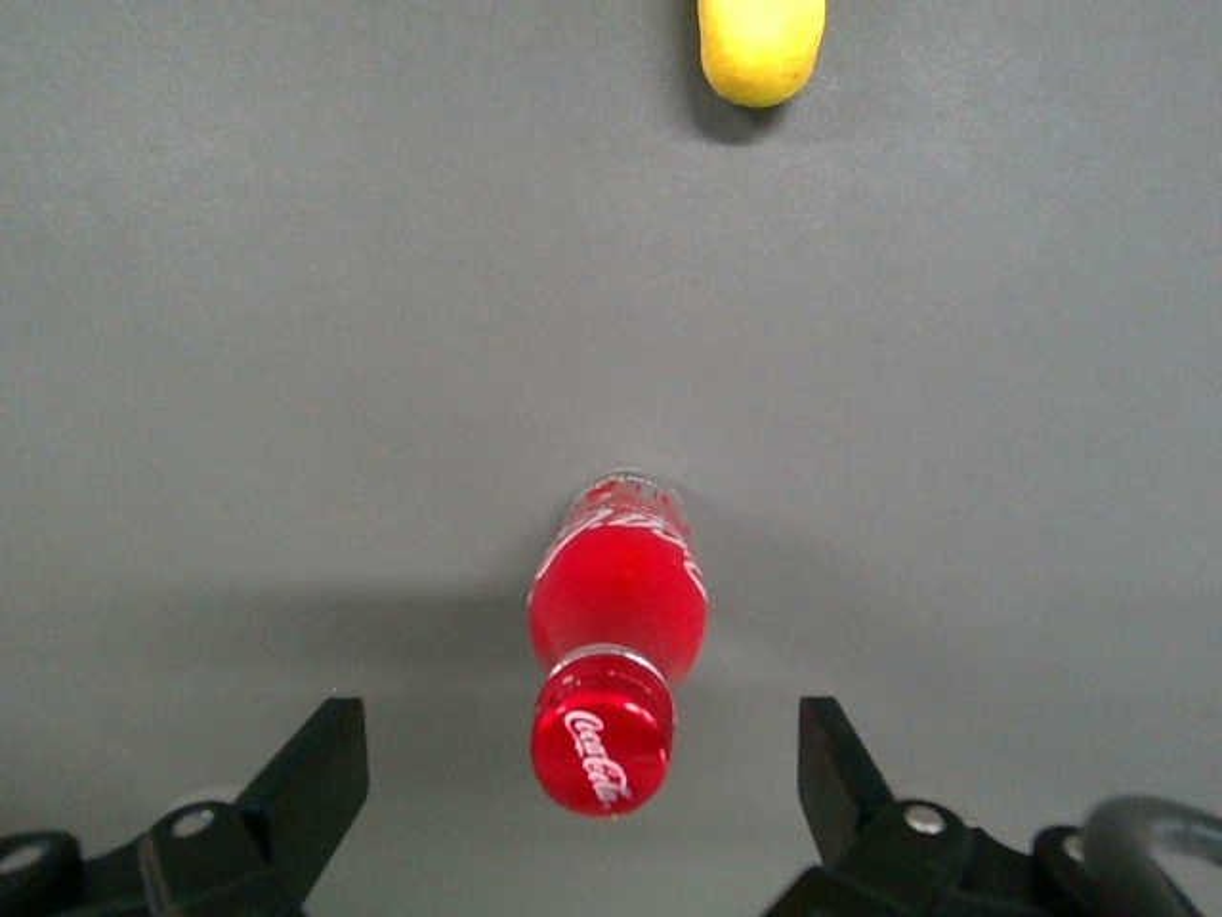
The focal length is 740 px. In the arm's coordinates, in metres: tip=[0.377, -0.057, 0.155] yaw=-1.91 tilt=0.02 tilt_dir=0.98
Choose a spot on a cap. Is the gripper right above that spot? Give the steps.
Cap: pixel (600, 757)
Where the gripper would land: (574, 711)
Offset right in the image: about 0.007 m
Offset up in the image: about 0.004 m
Image right, in the arm's axes = (cos(yaw), sin(yaw)) = (cos(-1.91), sin(-1.91)) = (-0.333, -0.943)
Image up, in the arm's axes = (-sin(yaw), cos(yaw)) = (0.943, -0.333)
Move = offset right * image right + offset up * image up = 0.007 * (-0.333, -0.943) + 0.004 * (0.943, -0.333) = (0.001, -0.008) m
Target = tip + move = (0.377, -0.057) + (0.001, -0.008) = (0.378, -0.065) m
Distance to move = sqrt(0.001^2 + (-0.008)^2) = 0.008 m
Lined up (within 0.02 m)? 0.008 < 0.02, so yes
